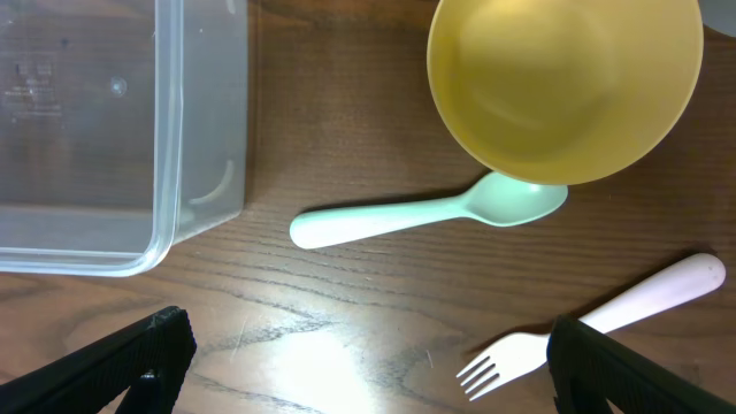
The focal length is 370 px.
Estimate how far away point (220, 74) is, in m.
0.230
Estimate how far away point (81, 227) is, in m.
0.247
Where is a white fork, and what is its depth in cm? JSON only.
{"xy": [514, 355], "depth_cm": 22.2}
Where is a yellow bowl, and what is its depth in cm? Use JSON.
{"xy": [564, 75], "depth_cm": 20.9}
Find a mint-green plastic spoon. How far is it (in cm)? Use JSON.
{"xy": [504, 201], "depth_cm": 21.2}
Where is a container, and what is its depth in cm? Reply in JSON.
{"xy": [123, 69], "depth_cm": 23.5}
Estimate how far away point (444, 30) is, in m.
0.194
